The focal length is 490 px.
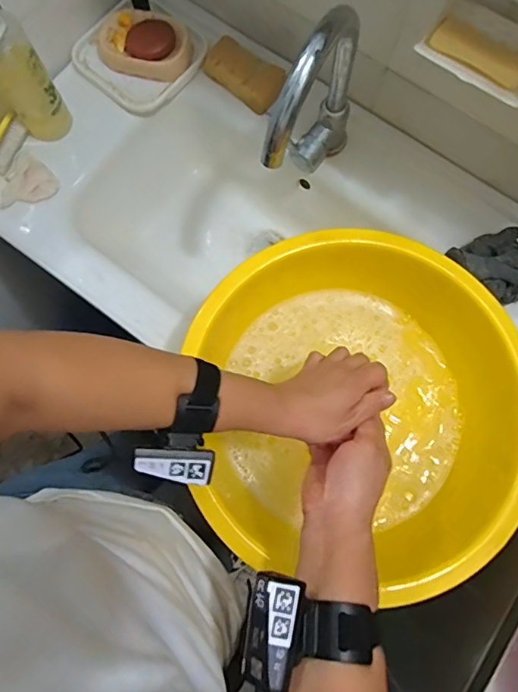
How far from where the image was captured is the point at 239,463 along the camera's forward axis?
609mm

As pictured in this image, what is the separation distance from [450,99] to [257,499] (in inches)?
21.79

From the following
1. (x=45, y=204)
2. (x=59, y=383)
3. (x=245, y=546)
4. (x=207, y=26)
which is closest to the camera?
(x=59, y=383)

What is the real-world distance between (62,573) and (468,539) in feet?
1.34

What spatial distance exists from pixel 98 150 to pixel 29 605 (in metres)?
0.67

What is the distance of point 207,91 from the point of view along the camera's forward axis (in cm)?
73.3

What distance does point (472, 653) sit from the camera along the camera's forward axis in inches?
22.87

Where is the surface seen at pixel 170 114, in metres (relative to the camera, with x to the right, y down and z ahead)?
(-0.138, -0.363, 0.739)

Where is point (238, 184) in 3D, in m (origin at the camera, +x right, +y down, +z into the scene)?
(-0.034, -0.277, 0.818)

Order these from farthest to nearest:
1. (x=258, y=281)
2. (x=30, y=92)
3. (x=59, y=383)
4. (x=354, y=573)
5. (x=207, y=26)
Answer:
(x=207, y=26)
(x=30, y=92)
(x=258, y=281)
(x=354, y=573)
(x=59, y=383)

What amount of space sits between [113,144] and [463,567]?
0.71 metres

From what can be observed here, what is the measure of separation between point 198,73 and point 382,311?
0.46 meters

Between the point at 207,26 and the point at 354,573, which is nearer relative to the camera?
the point at 354,573

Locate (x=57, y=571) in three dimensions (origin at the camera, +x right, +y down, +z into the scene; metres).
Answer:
(-0.097, 0.107, 0.244)

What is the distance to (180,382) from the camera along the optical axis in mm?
397

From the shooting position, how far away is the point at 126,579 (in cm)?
30.0

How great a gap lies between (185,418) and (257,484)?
234 millimetres

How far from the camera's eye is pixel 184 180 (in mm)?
794

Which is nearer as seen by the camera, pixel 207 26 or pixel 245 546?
pixel 245 546

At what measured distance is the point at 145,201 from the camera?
78.4cm

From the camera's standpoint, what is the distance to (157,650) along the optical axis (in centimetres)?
27.5

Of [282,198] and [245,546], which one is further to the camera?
[282,198]

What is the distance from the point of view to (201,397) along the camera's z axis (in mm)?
404
